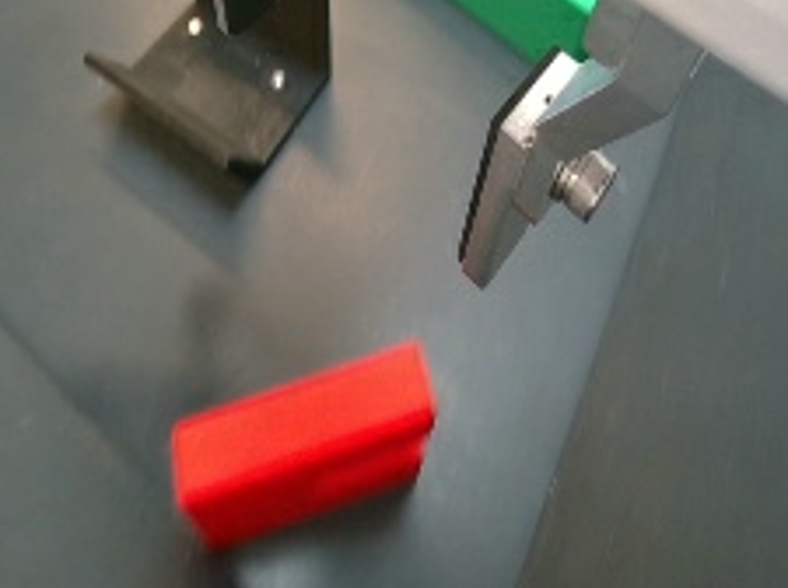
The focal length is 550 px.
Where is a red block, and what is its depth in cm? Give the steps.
Pixel: (260, 463)
Edge pixels: (177, 493), (431, 402)
Size in pixels = √((431 − 177)² + (493 − 402)²) = 270 px
True size ≈ 9.9 cm
Distance from the camera = focal length × true size / size in pixels = 550 × 9.9 / 270 = 20.2 cm
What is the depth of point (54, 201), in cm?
34.0
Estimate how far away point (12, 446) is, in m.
0.23
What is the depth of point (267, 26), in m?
0.38
